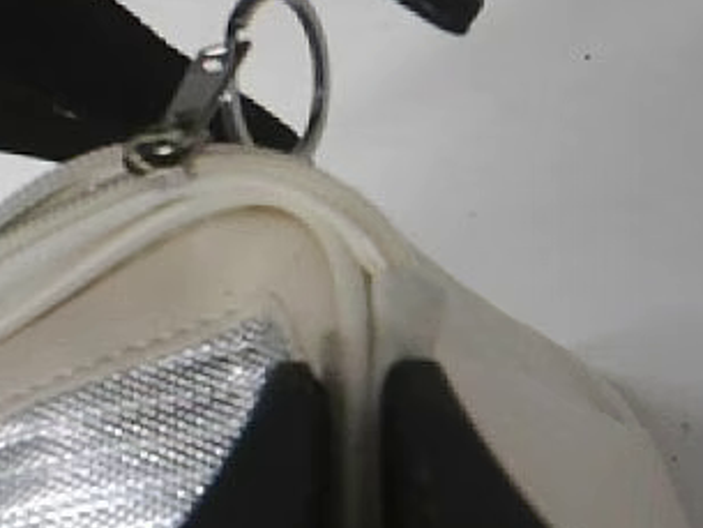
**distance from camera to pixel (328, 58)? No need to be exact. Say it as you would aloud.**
twenty-seven centimetres

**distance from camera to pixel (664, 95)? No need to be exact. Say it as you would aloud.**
twenty-three centimetres

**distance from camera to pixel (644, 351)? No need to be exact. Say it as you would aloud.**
twenty-one centimetres

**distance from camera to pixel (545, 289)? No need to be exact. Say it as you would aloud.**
twenty-three centimetres

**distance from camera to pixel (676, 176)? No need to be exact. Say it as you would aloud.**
twenty-two centimetres

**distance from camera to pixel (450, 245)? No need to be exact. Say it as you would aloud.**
twenty-four centimetres

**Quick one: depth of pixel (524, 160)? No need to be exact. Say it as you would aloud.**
twenty-four centimetres

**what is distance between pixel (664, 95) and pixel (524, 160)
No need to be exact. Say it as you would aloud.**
three centimetres

